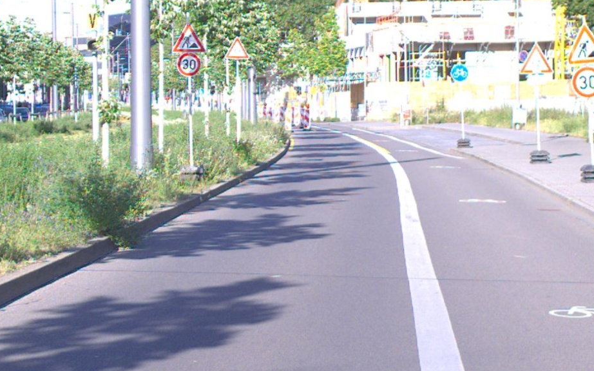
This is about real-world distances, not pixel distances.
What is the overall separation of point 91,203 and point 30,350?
8696 mm

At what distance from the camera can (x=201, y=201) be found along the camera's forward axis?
99.9ft

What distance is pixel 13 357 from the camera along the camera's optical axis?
13.1 meters

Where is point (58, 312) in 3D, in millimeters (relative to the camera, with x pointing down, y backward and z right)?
(901, -15685, -1693)

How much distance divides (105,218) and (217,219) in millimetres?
5794

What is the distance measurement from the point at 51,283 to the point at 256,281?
1.97 metres

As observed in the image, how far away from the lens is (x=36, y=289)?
55.2 feet

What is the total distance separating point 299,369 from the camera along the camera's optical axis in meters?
12.9

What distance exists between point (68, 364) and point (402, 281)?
6.63 meters

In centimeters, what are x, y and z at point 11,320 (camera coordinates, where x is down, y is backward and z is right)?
(91, -1503, -195)

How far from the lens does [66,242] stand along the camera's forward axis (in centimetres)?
2056

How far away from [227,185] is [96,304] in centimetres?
1931

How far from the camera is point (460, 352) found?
13.7 metres

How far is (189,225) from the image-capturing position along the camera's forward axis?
86.0 ft

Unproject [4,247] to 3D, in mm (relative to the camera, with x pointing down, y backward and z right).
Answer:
(510, -18276, -2423)

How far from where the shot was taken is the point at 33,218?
20935 mm

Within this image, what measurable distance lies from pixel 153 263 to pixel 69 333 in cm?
616

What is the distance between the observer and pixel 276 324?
15205 millimetres

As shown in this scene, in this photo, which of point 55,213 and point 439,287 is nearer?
point 439,287
